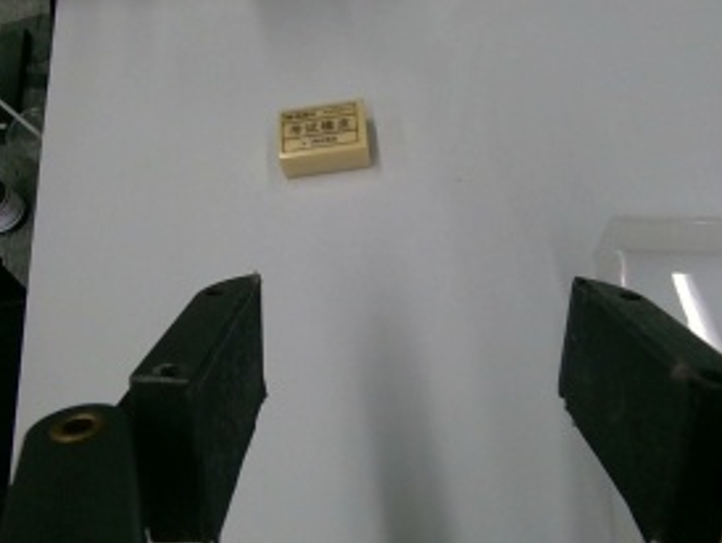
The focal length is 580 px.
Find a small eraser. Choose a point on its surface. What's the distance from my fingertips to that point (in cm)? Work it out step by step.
Where the fingertips would meet: at (402, 307), depth ≈ 11.2 cm
Small eraser: at (322, 130), depth ≈ 20.5 cm
Ahead = object depth - fingertip depth = 20.5 - 11.2 = 9.3 cm
Right of the fingertips ≈ -2.1 cm
Down from the fingertips ≈ -5.8 cm
Straight-line distance = √(ahead² + right² + down²) = √(9.3² + (-2.1)² + (-5.8)²) = 11.2 cm
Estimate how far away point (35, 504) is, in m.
0.055
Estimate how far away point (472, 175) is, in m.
0.204
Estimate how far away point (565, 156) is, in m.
0.203
